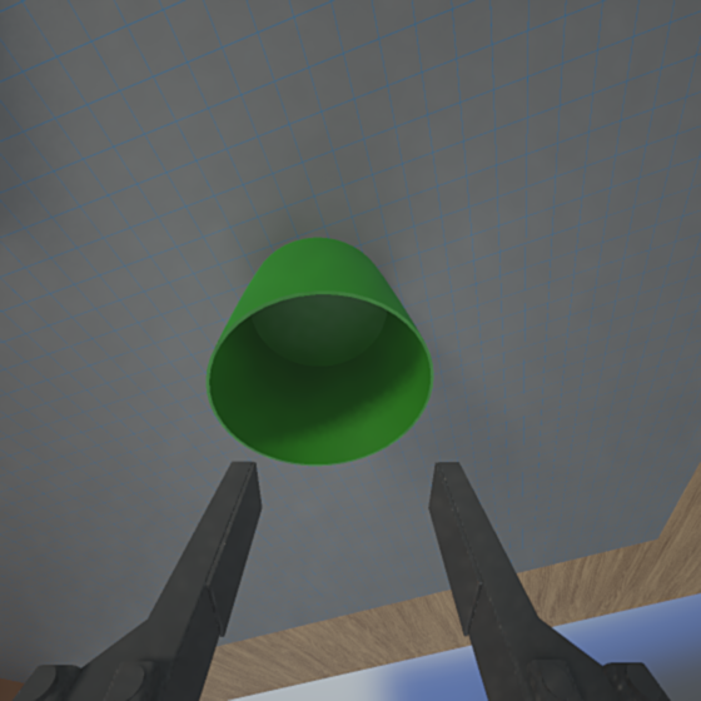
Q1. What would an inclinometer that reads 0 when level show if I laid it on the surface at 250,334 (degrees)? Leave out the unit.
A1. 86

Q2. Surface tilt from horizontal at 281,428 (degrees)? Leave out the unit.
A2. 89

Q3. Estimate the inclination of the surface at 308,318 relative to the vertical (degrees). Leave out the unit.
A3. 90

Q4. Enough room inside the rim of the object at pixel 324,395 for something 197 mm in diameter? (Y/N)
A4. N

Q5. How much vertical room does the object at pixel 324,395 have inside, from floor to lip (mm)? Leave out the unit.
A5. 84

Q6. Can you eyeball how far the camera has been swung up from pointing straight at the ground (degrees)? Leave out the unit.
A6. 34

